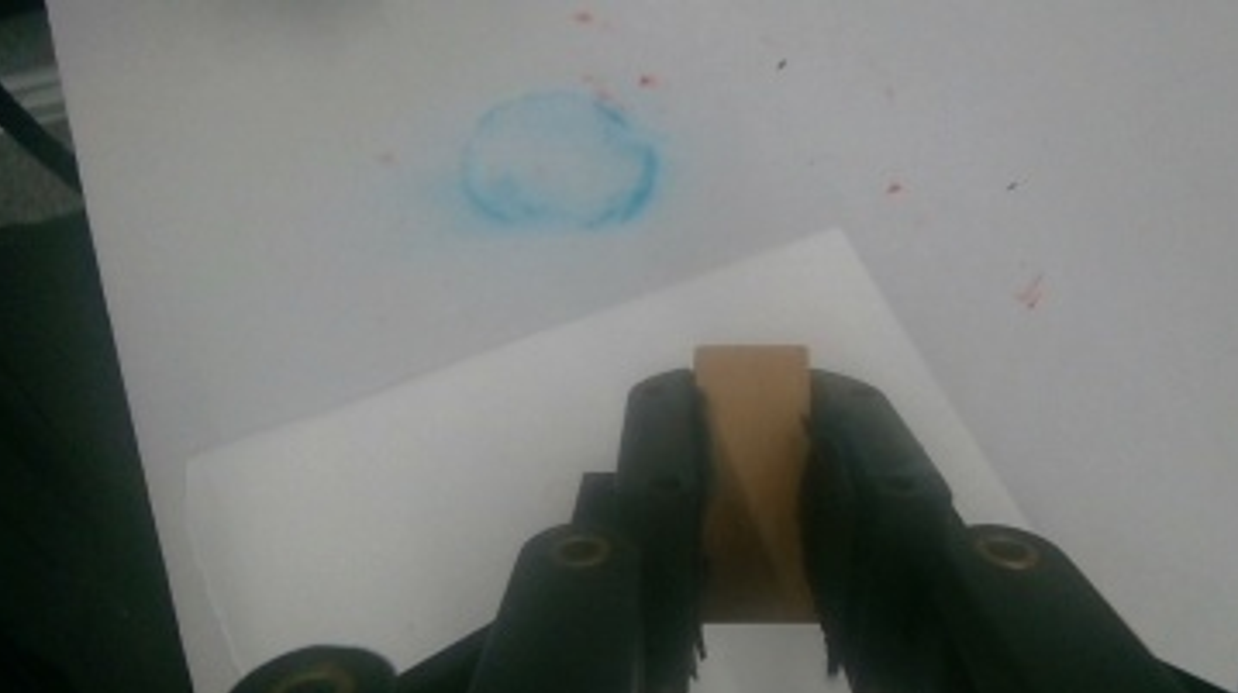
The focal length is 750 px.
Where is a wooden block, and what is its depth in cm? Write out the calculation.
Pixel: (753, 380)
Edge pixels: (751, 345), (758, 617)
Size in pixels = √((758 − 751)² + (617 − 345)²) = 272 px
Actual size ≈ 3.4 cm
Depth = focal length × actual size ÷ size in pixels = 750 × 3.4 ÷ 272 = 9.4 cm
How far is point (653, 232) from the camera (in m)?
0.180
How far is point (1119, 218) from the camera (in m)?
0.194
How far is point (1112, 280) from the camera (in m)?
0.186
